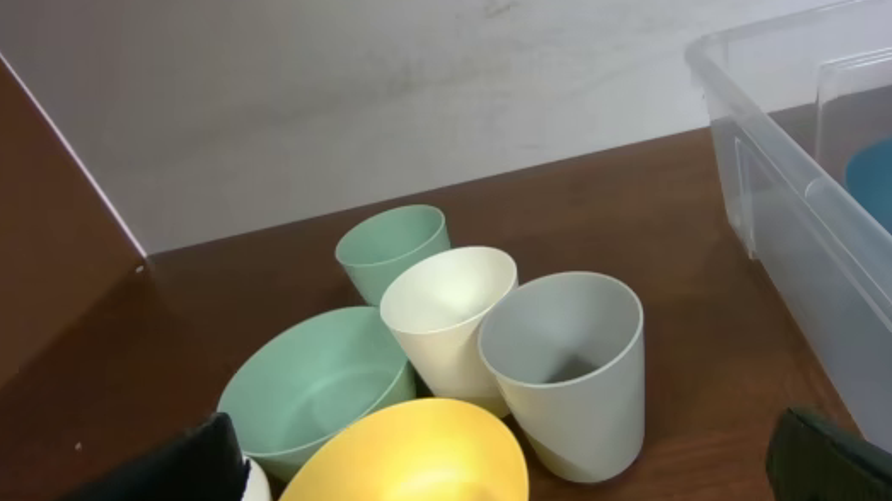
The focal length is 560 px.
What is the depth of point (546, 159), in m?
0.623
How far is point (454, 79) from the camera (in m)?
0.583
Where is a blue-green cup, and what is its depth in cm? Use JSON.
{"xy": [401, 236], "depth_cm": 41.0}
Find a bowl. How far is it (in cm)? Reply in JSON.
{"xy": [413, 483], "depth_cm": 29.1}
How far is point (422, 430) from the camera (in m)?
0.284
